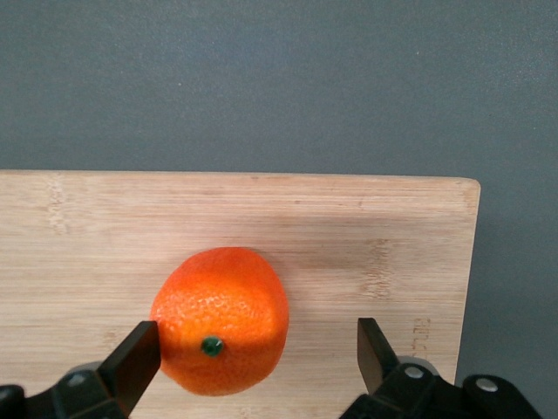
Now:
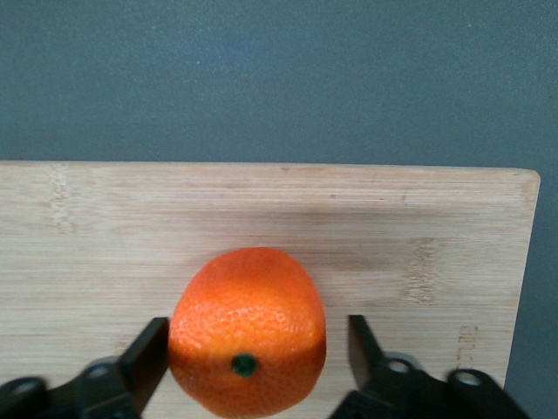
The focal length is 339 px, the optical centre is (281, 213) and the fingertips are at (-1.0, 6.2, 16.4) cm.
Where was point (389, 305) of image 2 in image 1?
[350, 299]
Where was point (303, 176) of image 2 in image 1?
[271, 184]
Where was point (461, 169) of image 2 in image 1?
[411, 178]
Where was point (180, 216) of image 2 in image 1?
[162, 220]
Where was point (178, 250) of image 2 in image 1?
[161, 250]
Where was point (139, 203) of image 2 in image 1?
[126, 208]
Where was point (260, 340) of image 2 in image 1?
[224, 324]
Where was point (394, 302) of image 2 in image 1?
[354, 297]
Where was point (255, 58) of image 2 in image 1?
[229, 81]
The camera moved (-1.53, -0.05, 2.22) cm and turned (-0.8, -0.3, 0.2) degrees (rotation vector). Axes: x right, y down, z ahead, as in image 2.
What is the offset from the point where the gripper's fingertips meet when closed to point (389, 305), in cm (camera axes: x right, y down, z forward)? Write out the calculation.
Same point in image 1: (350, 299)
Lens distortion: small
Without the rotation = (350, 299) rotated by (0.8, 0.3, -0.2) degrees = (352, 294)
Disparity in x = 352 − 389 = -37 px
Pixels from centre = 352 − 281 = 71 px
Depth = (focal length × move right − pixels from centre × move ahead) ÷ disparity = (339 × (-1.53) − 71 × 2.22) ÷ (-37) = (-518.67 − 157.62) ÷ (-37) = -676.29 ÷ (-37) = 18.3 cm
Right of the camera = (x − centre x) × depth ÷ focal length = (389 − 281) × 18.3 ÷ 339 = 5.8 cm
Down from the camera = (y − centre y) × depth ÷ focal length = (305 − 213) × 18.3 ÷ 339 = 5.0 cm
Offset = (right, down, depth) − fingertips = (5.8, 5.0, 18.3) − (-1.0, 6.2, 16.4) = (6.8, -1.2, 1.9) cm
Would the fingertips close on that exact spot? no
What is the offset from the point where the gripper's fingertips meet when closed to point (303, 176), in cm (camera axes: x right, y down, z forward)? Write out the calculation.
Same point in image 1: (271, 184)
Lens distortion: small
Without the rotation = (271, 184) rotated by (0.8, 0.3, -0.2) degrees = (273, 179)
Disparity in x = 273 − 303 = -30 px
Pixels from centre = 273 − 281 = -8 px
Depth = (focal length × move right − pixels from centre × move ahead) ÷ disparity = (339 × (-1.53) − (-8) × 2.22) ÷ (-30) = (-518.67 − (-17.76)) ÷ (-30) = -500.91 ÷ (-30) = 16.7 cm
Right of the camera = (x − centre x) × depth ÷ focal length = (303 − 281) × 16.7 ÷ 339 = 1.1 cm
Down from the camera = (y − centre y) × depth ÷ focal length = (176 − 213) × 16.7 ÷ 339 = -1.8 cm
Offset = (right, down, depth) − fingertips = (1.1, -1.8, 16.7) − (-1.0, 6.2, 16.4) = (2.1, -8.0, 0.3) cm
Would the fingertips close on that exact spot? no
